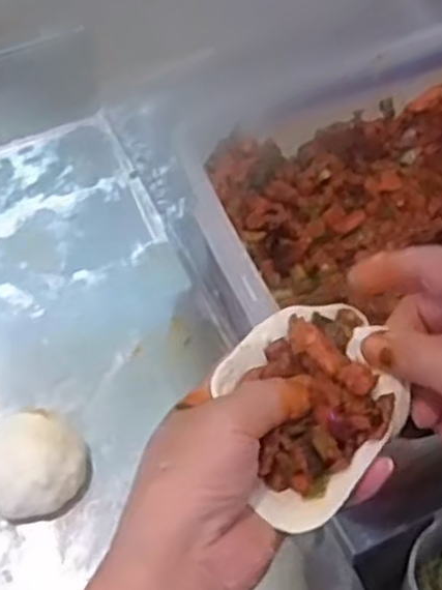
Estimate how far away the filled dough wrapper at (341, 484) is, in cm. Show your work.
Edges: (261, 321), (347, 500)
Real size ≈ 8.8 cm
Size in the image = √((347 − 261)² + (500 − 321)²) = 199 px
Focal length ≈ 820 px
Depth = focal length × real size / size in the image = 820 × 8.8 / 199 = 36.3 cm
